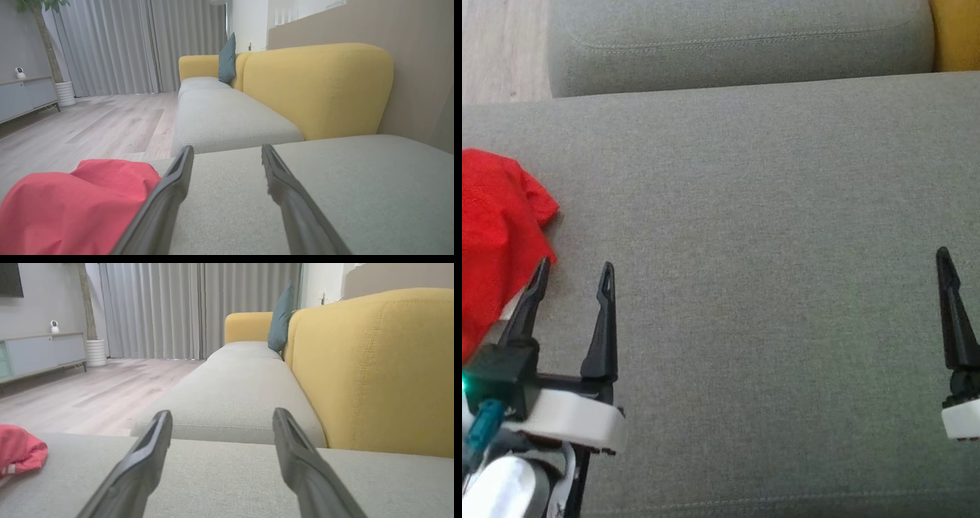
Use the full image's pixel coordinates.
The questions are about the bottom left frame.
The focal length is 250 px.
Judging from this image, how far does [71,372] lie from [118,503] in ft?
11.404

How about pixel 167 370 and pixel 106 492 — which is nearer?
pixel 106 492

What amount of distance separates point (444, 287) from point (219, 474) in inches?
33.68

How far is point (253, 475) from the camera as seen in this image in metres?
0.375

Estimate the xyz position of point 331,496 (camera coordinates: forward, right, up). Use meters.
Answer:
(0.068, 0.029, -0.029)

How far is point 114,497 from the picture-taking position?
0.065 metres

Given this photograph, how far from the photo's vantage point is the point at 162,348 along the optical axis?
395.8cm

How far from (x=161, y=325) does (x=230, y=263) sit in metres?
1.340

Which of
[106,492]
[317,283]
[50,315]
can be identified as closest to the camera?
[106,492]

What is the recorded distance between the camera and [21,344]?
7.077 feet

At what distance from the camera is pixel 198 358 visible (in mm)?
3884

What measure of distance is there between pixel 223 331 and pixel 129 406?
7.620 feet

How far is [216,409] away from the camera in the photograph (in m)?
0.732

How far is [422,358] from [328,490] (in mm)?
574

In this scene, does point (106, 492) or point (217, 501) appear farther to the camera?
point (217, 501)

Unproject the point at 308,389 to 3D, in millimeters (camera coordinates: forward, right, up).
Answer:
(1005, 321, 2)

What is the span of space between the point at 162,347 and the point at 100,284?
134.9 centimetres

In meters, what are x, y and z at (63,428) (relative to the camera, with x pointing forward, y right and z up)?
(1.450, -0.975, -0.225)

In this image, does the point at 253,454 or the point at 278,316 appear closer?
the point at 253,454

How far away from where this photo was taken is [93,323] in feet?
10.903

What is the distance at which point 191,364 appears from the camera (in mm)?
3448

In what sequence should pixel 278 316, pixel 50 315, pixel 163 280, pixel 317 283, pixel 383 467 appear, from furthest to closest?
pixel 163 280
pixel 50 315
pixel 317 283
pixel 278 316
pixel 383 467

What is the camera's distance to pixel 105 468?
15.72 inches
